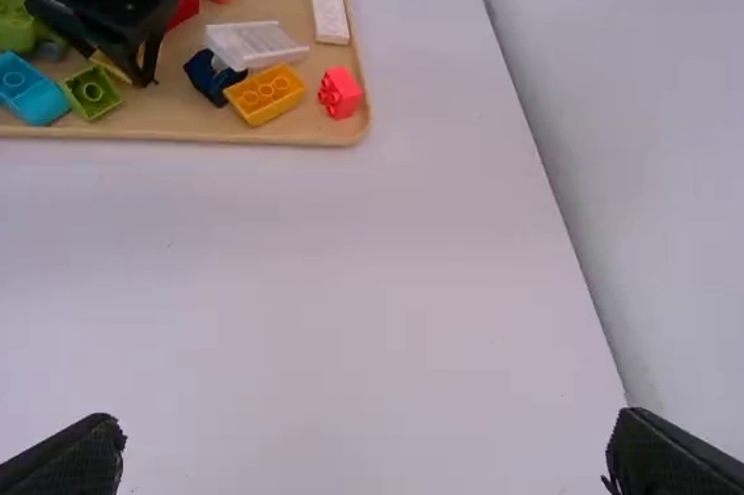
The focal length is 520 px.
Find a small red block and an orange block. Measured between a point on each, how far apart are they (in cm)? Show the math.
Small red block: at (339, 92), depth ~ 43.8 cm
Orange block: at (266, 94), depth ~ 42.4 cm
Gap across the image ~ 6.0 cm
Depth gap = 43.8 - 42.4 = 1.4 cm
Straight-line distance = sqrt(gap across the image**2 + depth gap**2) = sqrt(6.0**2 + 1.4**2) = 6.2 cm
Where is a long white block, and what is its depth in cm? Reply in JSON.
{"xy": [329, 4], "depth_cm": 50.7}
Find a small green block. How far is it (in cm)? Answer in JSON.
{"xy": [91, 92], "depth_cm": 38.8}
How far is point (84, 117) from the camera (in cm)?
38.1
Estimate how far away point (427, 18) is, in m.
0.565
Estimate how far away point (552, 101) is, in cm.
53.6
